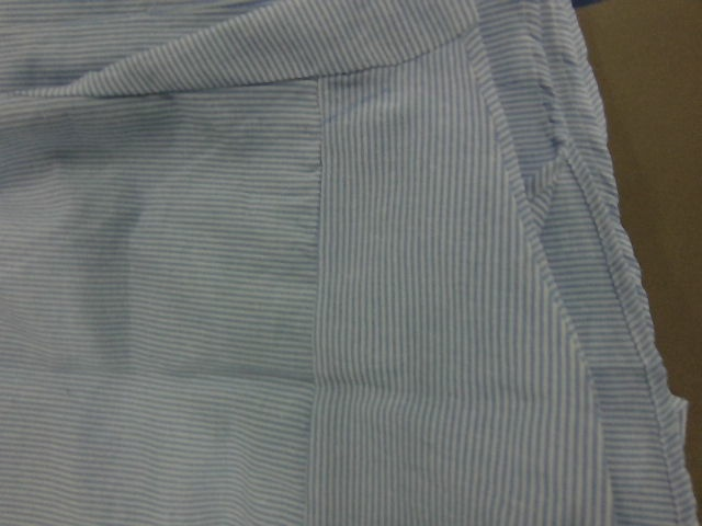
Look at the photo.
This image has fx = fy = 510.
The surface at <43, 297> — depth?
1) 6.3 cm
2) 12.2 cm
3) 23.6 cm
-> 3)
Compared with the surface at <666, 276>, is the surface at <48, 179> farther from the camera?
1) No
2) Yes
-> 2)
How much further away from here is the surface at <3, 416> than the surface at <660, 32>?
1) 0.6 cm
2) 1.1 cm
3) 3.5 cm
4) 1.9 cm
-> 3)
